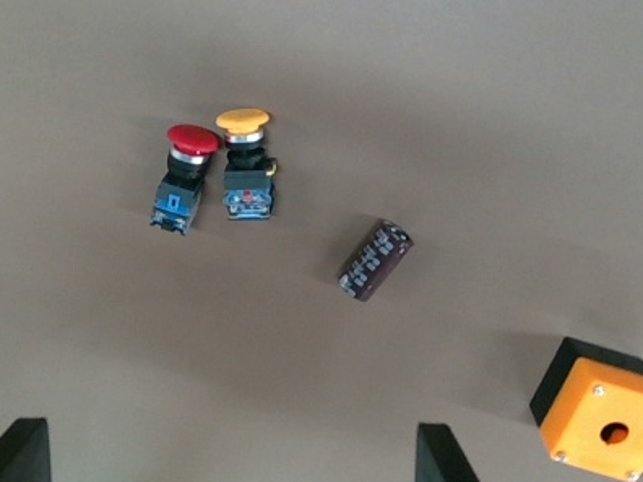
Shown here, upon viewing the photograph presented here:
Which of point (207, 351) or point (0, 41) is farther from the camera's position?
point (207, 351)

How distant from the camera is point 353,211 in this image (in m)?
0.50

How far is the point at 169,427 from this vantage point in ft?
1.94

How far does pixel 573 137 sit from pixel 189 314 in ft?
1.11

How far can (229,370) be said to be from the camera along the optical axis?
56.4 cm

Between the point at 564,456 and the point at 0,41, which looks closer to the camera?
the point at 0,41

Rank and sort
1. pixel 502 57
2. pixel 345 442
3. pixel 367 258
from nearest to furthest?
1. pixel 502 57
2. pixel 367 258
3. pixel 345 442

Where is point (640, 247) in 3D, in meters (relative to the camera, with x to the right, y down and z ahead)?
(0.248, 0.005, 0.505)

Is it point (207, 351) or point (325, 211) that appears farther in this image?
point (207, 351)

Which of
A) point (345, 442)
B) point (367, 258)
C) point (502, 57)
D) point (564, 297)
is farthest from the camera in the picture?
point (345, 442)

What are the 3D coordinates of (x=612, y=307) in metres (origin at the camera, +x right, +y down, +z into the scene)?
(0.235, 0.053, 0.526)

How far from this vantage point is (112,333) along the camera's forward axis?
21.75 inches

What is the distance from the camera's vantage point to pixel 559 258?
0.51m

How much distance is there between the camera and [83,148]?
1.594ft

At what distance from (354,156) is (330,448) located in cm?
28.1

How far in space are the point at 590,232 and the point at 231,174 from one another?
282 millimetres

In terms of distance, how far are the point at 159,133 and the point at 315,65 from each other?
132mm

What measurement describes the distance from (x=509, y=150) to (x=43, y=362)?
1.461 ft

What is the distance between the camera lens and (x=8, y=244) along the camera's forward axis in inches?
20.52

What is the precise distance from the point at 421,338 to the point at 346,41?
254mm

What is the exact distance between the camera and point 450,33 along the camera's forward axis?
17.51 inches

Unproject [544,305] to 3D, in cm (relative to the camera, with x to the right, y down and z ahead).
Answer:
(18.1, 5.3, 52.8)

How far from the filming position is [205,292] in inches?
20.98
